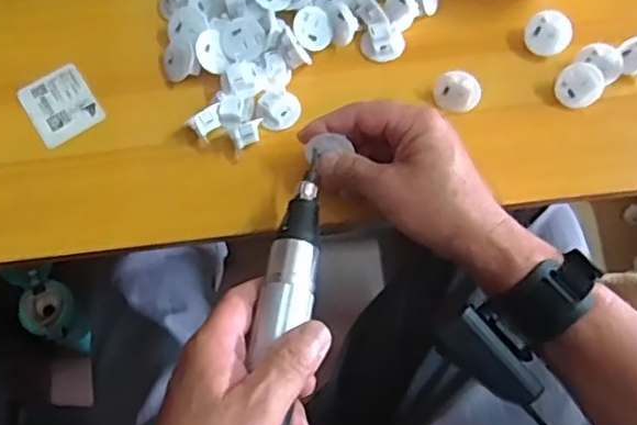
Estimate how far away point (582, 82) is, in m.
0.490
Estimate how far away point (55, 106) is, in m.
0.510
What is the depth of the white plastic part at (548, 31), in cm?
51.3
